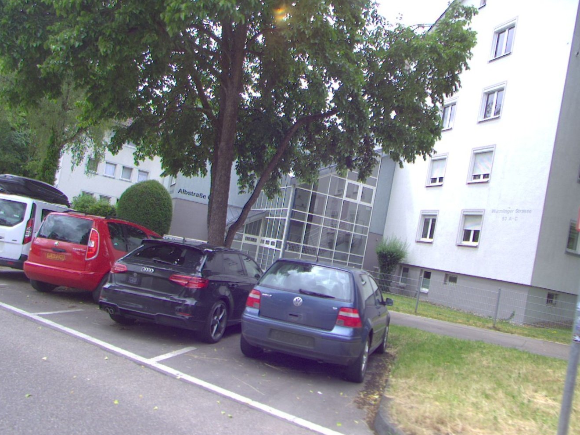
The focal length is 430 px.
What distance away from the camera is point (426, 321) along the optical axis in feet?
40.5

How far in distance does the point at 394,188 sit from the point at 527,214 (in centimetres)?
870

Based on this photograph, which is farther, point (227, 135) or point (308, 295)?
point (227, 135)

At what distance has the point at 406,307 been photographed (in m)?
16.0

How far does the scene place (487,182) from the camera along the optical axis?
1767cm

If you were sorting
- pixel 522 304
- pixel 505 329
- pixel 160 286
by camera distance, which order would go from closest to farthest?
pixel 160 286
pixel 505 329
pixel 522 304

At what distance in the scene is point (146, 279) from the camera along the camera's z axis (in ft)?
20.3

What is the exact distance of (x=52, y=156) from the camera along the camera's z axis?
26811mm

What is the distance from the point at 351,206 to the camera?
25.6 meters

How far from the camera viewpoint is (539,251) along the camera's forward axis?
1490cm

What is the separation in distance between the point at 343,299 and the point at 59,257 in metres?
5.65

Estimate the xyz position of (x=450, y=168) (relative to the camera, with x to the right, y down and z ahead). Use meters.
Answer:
(7.44, -2.16, 19.83)

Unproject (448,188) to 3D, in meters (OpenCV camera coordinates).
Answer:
(7.29, -1.28, 19.67)

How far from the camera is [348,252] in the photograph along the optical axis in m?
22.7

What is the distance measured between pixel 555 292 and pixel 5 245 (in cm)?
1704

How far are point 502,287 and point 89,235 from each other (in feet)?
46.9

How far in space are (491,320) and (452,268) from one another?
3589 millimetres

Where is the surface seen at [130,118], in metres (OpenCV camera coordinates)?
(-4.59, -2.74, 13.06)

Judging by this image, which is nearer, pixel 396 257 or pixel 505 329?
pixel 505 329

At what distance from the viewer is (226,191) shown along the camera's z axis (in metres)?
12.1

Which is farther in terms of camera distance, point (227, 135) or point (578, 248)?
point (578, 248)

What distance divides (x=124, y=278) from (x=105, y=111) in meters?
8.72

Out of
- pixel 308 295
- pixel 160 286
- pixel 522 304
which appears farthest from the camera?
pixel 522 304
